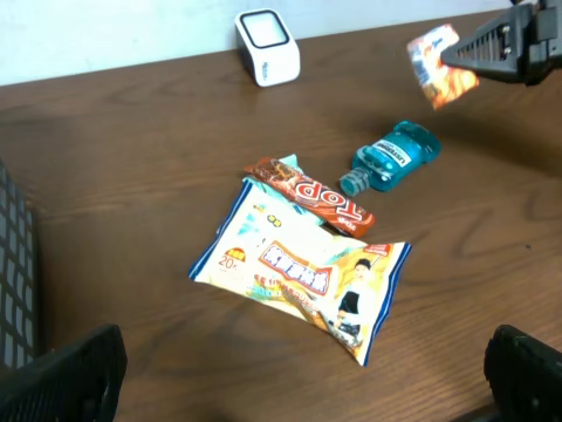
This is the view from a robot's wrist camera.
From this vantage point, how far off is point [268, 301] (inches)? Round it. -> About 17 inches from the camera.
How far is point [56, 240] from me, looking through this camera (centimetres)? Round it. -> 48 centimetres or so.
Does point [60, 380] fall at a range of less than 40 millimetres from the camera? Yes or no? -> no
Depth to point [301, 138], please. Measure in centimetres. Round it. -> 61 centimetres from the camera.
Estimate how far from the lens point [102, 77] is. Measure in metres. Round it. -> Roughly 0.70 metres.
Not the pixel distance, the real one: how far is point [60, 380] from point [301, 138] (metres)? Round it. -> ~0.55 metres
